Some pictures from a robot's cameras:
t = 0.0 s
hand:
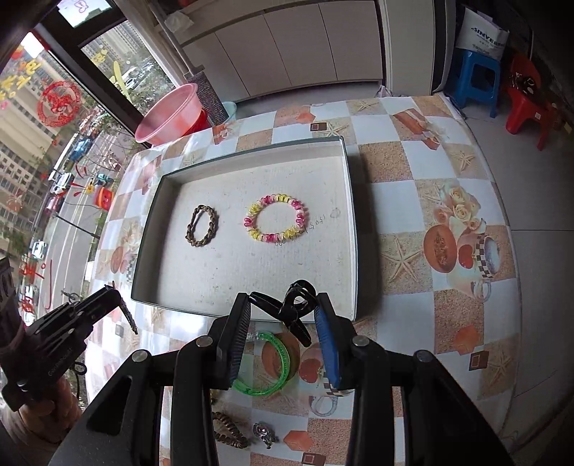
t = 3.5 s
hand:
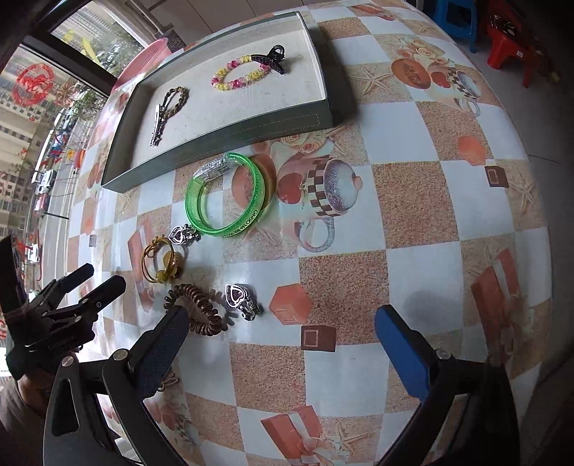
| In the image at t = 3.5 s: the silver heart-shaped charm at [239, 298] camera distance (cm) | 17 |
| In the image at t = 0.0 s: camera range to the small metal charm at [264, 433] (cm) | 17 |
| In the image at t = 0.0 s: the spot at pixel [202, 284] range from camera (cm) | 26 |
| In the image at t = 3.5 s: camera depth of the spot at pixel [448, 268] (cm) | 12 |
